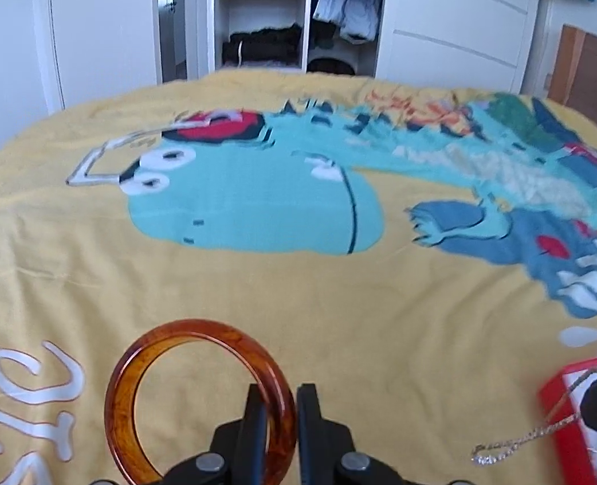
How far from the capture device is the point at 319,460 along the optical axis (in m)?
0.073

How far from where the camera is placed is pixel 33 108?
1.561m

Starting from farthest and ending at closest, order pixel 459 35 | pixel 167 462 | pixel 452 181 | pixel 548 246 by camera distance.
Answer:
pixel 459 35 > pixel 452 181 > pixel 548 246 > pixel 167 462

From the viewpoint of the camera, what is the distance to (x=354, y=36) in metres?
1.255

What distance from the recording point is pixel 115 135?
0.627 m

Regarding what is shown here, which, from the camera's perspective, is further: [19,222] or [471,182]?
[471,182]

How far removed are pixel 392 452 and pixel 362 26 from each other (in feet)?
4.736

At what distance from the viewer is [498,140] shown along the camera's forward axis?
29.88 inches

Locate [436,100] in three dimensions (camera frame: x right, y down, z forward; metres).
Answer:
(0.405, -0.434, 0.933)

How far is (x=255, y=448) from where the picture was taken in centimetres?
7.8

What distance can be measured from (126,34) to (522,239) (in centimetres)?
179.0

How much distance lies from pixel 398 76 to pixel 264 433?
1507 mm

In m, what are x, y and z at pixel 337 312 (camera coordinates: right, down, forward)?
(0.034, 0.059, 0.295)

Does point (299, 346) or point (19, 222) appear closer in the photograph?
point (299, 346)

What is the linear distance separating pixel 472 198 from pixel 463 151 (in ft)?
0.659

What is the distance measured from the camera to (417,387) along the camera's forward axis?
245mm

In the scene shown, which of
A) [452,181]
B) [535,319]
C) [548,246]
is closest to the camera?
[535,319]

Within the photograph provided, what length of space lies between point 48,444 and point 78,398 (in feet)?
0.152

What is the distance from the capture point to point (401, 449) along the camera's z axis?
20.4cm

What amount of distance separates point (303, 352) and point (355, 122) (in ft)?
1.818

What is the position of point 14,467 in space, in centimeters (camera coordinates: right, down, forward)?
(-20.2, 14.7, 14.7)

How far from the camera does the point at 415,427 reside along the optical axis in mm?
218

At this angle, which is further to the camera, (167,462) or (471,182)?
(471,182)
